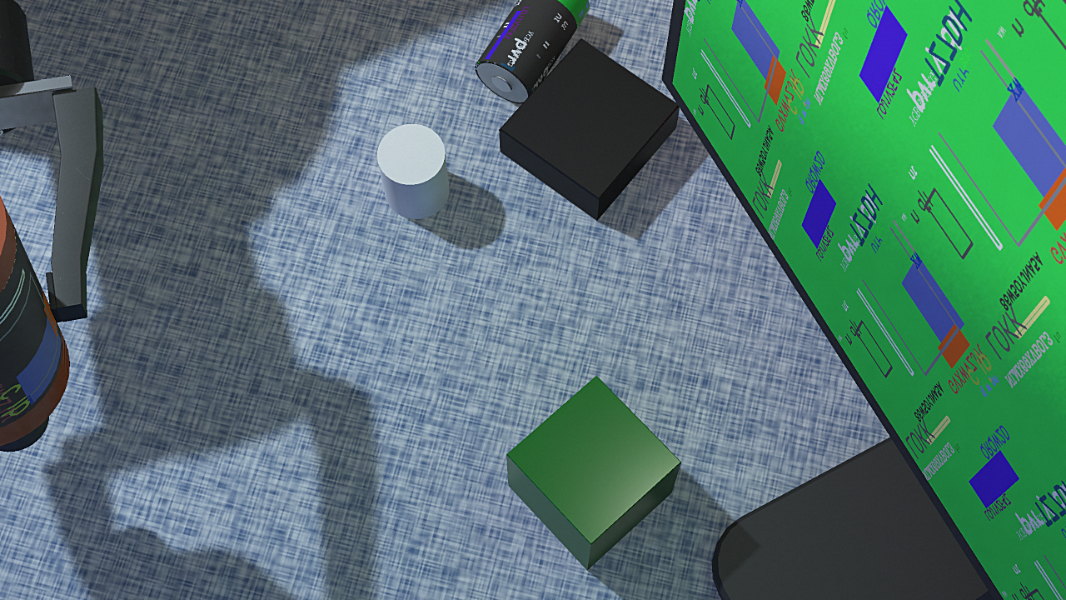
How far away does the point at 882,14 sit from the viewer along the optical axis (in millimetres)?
479

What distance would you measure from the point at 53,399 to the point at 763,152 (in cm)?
29.7

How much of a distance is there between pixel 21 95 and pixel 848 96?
32.3 cm

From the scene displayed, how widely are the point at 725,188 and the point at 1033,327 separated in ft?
1.011

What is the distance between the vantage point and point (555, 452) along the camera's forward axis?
2.200 ft

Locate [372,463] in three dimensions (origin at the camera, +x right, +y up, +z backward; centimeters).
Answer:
(-7.5, -7.7, -72.5)

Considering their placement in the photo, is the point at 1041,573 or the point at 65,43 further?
the point at 65,43

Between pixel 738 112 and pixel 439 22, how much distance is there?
0.233 meters

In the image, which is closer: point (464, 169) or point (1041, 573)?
point (1041, 573)

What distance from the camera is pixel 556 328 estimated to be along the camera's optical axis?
2.458 feet

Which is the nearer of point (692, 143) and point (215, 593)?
point (215, 593)

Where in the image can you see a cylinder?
(413, 171)

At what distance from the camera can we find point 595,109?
76.4cm

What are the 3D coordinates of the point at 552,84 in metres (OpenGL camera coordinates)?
(0.010, 0.107, -0.769)

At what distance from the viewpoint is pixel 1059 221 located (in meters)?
0.437

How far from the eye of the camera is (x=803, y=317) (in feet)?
2.464

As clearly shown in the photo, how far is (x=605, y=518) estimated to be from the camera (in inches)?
25.98

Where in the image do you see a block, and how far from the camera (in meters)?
(591, 472), 0.667 meters

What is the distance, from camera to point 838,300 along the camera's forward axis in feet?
2.055
